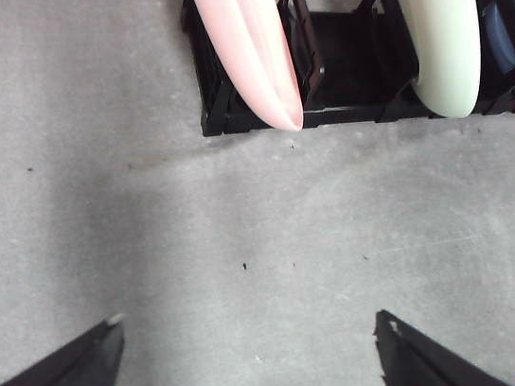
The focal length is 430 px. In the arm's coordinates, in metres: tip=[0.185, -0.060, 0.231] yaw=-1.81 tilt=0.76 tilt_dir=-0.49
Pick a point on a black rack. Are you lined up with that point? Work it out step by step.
Black rack: at (355, 61)
Going straight down, the gripper lands at: (185, 367)
Error right in the image ≈ 0.147 m
Error up in the image ≈ 0.282 m
Image right, in the arm's axes = (cos(yaw), sin(yaw)) = (cos(-1.81), sin(-1.81)) = (-0.237, -0.972)
Image up, in the arm's axes = (-sin(yaw), cos(yaw)) = (0.972, -0.237)
Move = error right * image right + error up * image up = 0.147 * (-0.237, -0.972) + 0.282 * (0.972, -0.237) = (0.239, -0.210) m
Target = tip + move = (0.185, -0.060) + (0.239, -0.210) = (0.424, -0.270) m
Distance to move = sqrt(0.239^2 + (-0.210)^2) = 0.318 m
Lined up (within 0.02 m)? 0.318 >= 0.02, so no
